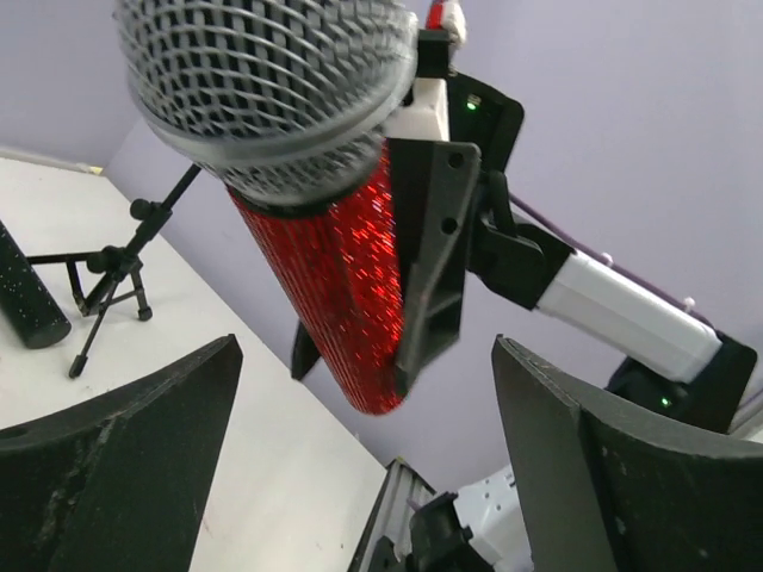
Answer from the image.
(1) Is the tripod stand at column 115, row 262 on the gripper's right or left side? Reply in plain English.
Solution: With respect to the fingers, the tripod stand at column 115, row 262 is located on the left.
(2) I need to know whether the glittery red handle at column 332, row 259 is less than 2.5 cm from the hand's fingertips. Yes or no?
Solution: no
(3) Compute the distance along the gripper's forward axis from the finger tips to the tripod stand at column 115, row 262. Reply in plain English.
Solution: Counting only the direction the gripper points, the tripod stand at column 115, row 262 is ahead of the jaw tips by 252 mm.
